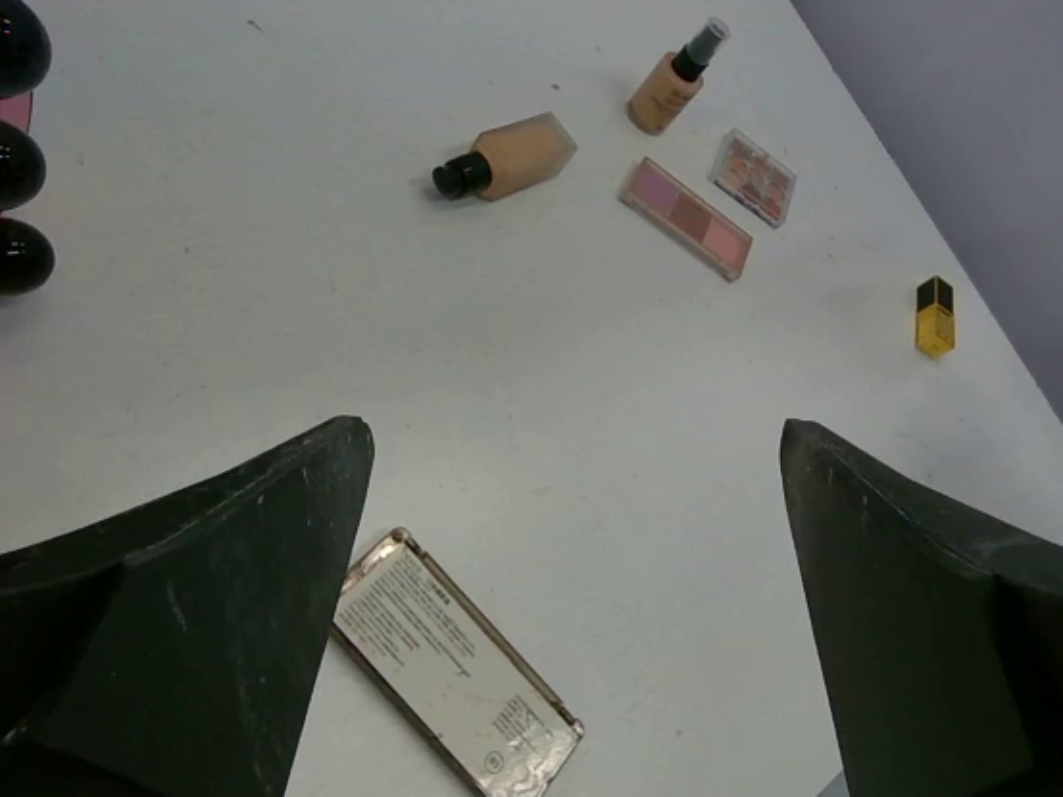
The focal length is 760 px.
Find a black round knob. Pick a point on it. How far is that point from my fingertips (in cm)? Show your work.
Where the fingertips would meet: at (571, 436), depth ≈ 14.9 cm
Black round knob: at (33, 271), depth ≈ 29.3 cm
Forward = object depth - fingertip depth = 29.3 - 14.9 = 14.4 cm
Right of the fingertips ≈ -21.7 cm
Down from the fingertips ≈ -4.8 cm
Distance = √(forward² + right² + down²) = √(14.4² + (-21.7)² + (-4.8)²) = 26.5 cm
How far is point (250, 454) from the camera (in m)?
0.338
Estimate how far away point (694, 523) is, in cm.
44.5
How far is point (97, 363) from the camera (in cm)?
32.1
